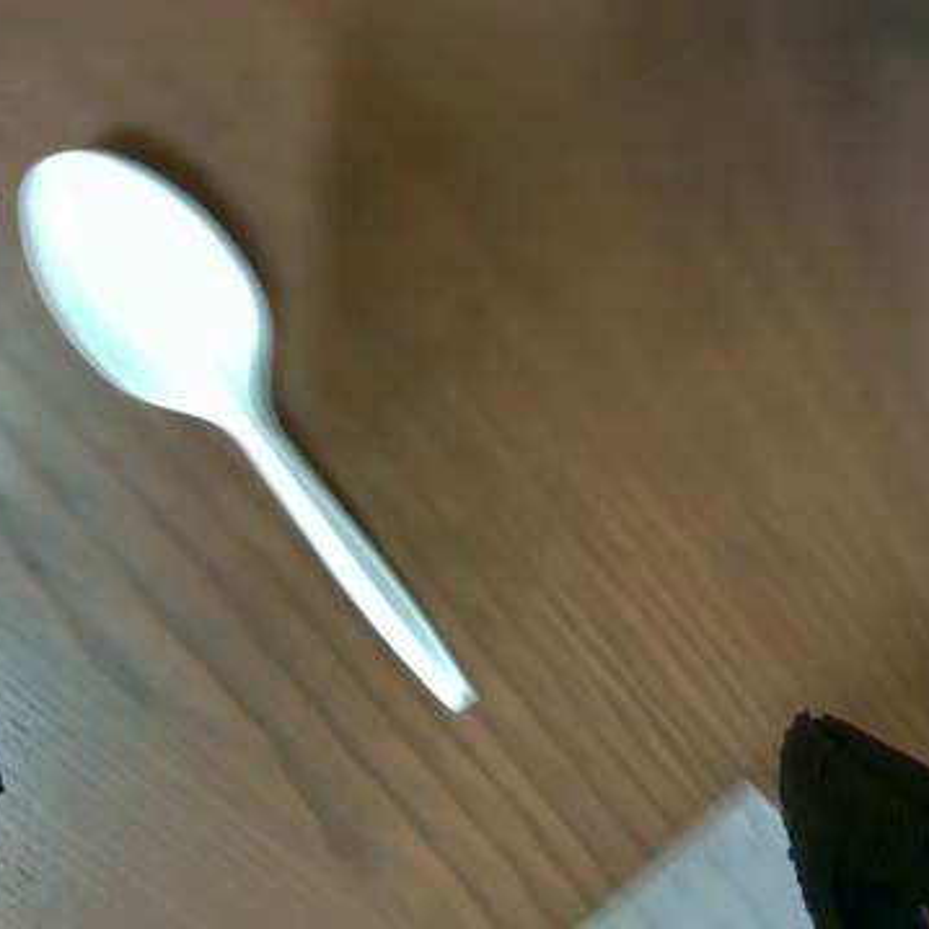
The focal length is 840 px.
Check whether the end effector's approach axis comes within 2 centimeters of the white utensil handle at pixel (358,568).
no
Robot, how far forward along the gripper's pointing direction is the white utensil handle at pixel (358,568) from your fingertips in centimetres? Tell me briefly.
Roughly 11.3 centimeters.
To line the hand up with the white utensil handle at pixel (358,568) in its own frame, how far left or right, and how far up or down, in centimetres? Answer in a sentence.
Move 0.5 centimeters left and 4.8 centimeters down.
